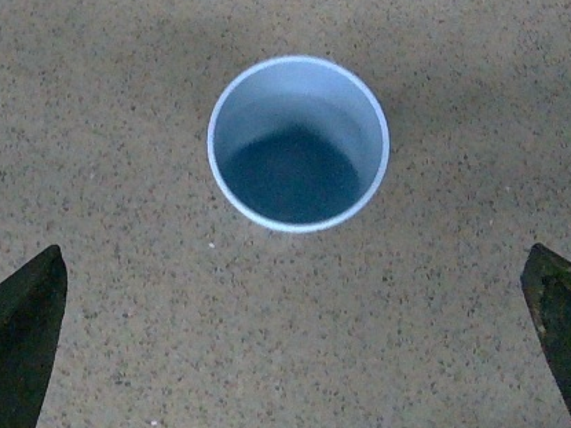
(1) Tell me the distance from the camera to the blue cup.
A. 321 mm
B. 149 mm
C. 69 mm
Solution: A
(2) How far should you strafe to line up with the blue cup?
A. right by 27 mm
B. left by 27 mm
Solution: A
